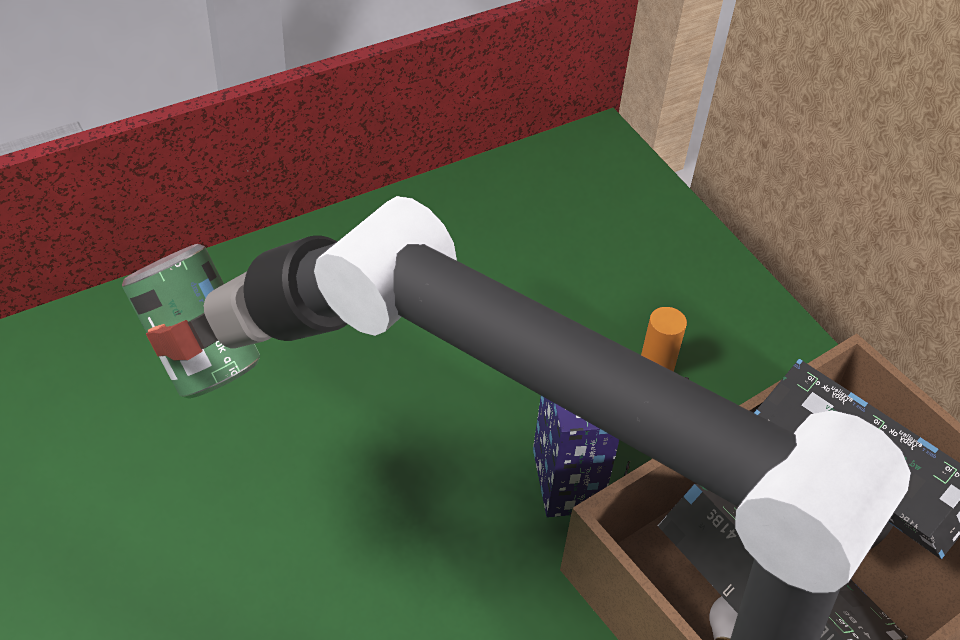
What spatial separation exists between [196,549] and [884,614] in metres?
0.695

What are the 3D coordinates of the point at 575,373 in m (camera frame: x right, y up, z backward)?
(0.056, -0.031, -0.730)

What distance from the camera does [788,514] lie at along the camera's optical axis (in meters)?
0.634

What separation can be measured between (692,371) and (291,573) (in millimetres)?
526

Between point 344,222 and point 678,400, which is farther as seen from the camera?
point 344,222

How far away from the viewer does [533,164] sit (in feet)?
5.583

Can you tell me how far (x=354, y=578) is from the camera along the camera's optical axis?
1279mm

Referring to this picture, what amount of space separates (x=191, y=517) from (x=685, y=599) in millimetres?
521

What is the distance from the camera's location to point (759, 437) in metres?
0.671

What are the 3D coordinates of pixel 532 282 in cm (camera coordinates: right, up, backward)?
(6.5, 4.7, -156.0)

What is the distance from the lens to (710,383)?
1470 millimetres

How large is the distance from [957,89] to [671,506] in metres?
0.613

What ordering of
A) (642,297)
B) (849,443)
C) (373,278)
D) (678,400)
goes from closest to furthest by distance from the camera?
1. (849,443)
2. (678,400)
3. (373,278)
4. (642,297)

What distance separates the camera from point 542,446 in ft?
4.368

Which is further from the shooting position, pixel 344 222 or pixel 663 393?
pixel 344 222

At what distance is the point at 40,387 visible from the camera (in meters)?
1.415

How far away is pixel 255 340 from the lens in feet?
3.024
